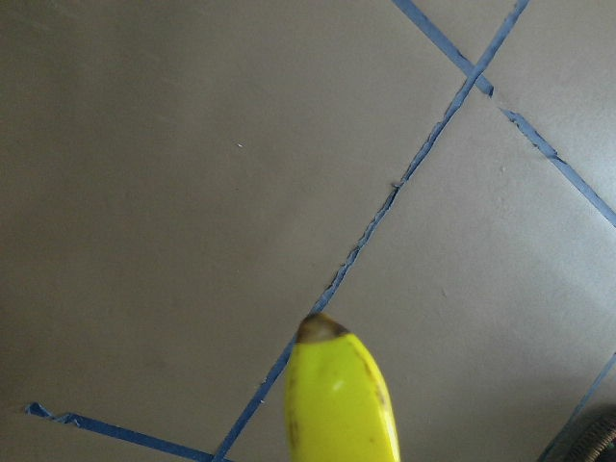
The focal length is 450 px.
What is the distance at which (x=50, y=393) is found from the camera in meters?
0.33

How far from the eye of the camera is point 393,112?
0.35 metres

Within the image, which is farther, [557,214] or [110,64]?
[557,214]

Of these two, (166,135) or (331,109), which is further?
(331,109)

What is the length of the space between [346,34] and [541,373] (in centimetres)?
42.6

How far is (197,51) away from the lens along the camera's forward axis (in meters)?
0.29

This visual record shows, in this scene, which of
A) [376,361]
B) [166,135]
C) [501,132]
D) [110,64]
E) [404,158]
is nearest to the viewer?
[110,64]

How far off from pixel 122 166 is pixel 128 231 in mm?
46

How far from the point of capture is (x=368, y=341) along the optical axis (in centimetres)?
41.1

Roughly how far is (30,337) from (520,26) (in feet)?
1.46

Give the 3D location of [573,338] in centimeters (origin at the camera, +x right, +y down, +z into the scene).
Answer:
(30.1, 11.9, 50.8)

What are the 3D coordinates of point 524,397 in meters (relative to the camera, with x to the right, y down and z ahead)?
(0.245, 0.186, 0.508)

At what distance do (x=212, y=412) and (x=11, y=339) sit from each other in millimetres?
162

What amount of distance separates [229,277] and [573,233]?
1.160 ft

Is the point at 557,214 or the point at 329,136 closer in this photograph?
the point at 329,136

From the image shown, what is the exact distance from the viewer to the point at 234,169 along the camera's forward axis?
1.066ft

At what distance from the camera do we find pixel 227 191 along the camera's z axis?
1.074ft

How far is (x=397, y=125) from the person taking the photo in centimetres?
35.9

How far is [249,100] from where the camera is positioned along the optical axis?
0.31 meters

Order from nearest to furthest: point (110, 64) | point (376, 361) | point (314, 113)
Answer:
point (110, 64)
point (314, 113)
point (376, 361)

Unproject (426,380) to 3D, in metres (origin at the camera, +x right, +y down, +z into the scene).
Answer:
(0.119, 0.148, 0.450)

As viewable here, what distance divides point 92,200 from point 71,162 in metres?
0.03

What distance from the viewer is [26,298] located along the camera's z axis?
30.2 cm
